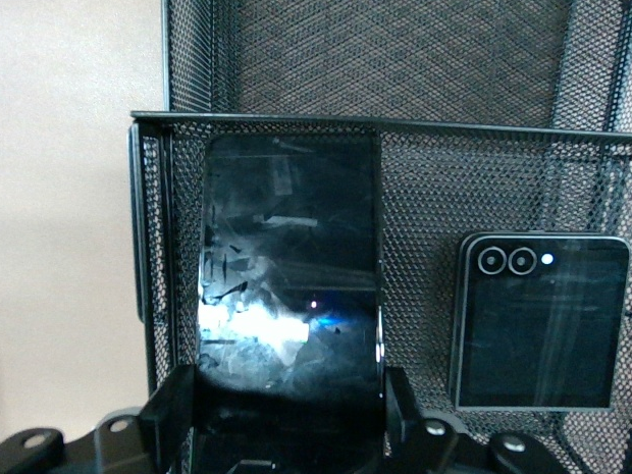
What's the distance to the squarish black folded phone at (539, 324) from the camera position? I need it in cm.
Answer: 17.3 centimetres
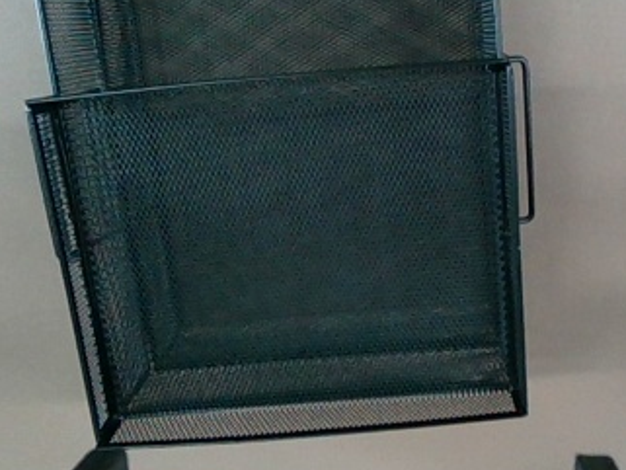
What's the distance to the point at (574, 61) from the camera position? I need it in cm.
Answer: 50.6 centimetres
